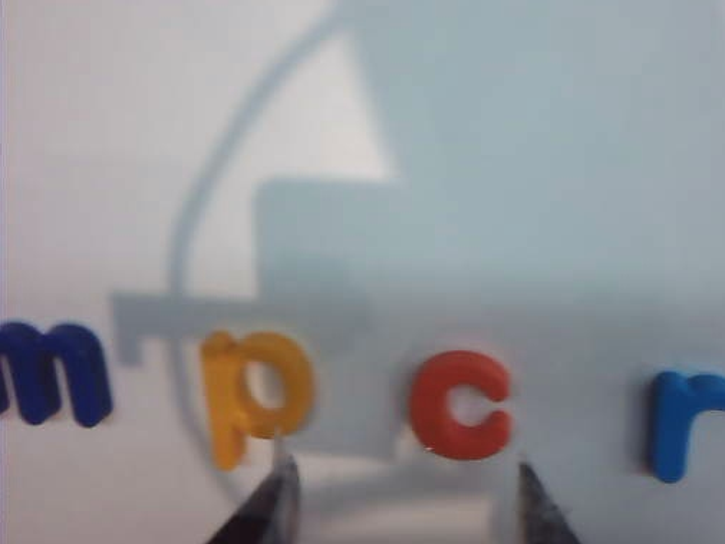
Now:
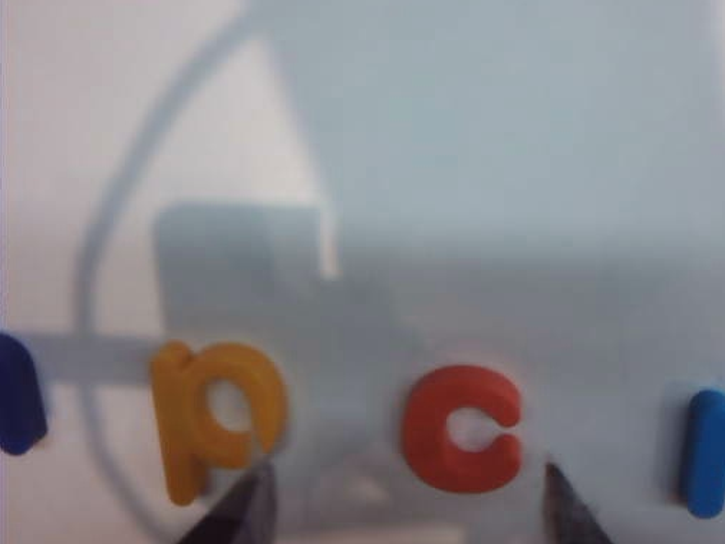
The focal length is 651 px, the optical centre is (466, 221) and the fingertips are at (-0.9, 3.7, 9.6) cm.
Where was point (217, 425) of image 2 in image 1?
[255, 402]
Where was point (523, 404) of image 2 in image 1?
[511, 382]
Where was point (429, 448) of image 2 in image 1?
[432, 421]
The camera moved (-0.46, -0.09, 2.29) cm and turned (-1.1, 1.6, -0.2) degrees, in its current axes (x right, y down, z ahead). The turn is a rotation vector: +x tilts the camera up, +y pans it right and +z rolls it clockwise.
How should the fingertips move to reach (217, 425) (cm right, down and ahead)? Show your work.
Match in image 1: (255, 402)
Lens distortion: small
Without the rotation = (255, 402) rotated by (1.1, -1.6, 0.2) degrees = (235, 389)
Disparity in y = 389 - 425 = -36 px
Pixels from centre = 389 - 221 = 168 px
Depth = (focal length × move down - pixels from centre × move ahead) / disparity = (651 × (-0.09) - 168 × 2.29) / (-36) = (-58.59 - 384.72) / (-36) = -443.31 / (-36) = 12.3 cm
Right of the camera = (x - centre x) × depth / focal length = (217 - 466) × 12.3 / 651 = -4.7 cm
Down from the camera = (y - centre y) × depth / focal length = (425 - 221) × 12.3 / 651 = 3.9 cm
Offset = (right, down, depth) - fingertips = (-4.7, 3.9, 12.3) - (-0.9, 3.7, 9.6) = (-3.8, 0.2, 2.7) cm
Between the fingers? no
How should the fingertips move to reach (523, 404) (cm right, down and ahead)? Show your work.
Match in image 1: (511, 382)
Lens distortion: small
Without the rotation = (511, 382) rotated by (1.1, -1.6, 0.2) degrees = (492, 369)
Disparity in y = 369 - 404 = -35 px
Pixels from centre = 369 - 221 = 148 px
Depth = (focal length × move down - pixels from centre × move ahead) / disparity = (651 × (-0.09) - 148 × 2.29) / (-35) = (-58.59 - 338.92) / (-35) = -397.51 / (-35) = 11.4 cm
Right of the camera = (x - centre x) × depth / focal length = (523 - 466) × 11.4 / 651 = 1.0 cm
Down from the camera = (y - centre y) × depth / focal length = (404 - 221) × 11.4 / 651 = 3.2 cm
Offset = (right, down, depth) - fingertips = (1.0, 3.2, 11.4) - (-0.9, 3.7, 9.6) = (1.9, -0.5, 1.8) cm
Between the fingers? no
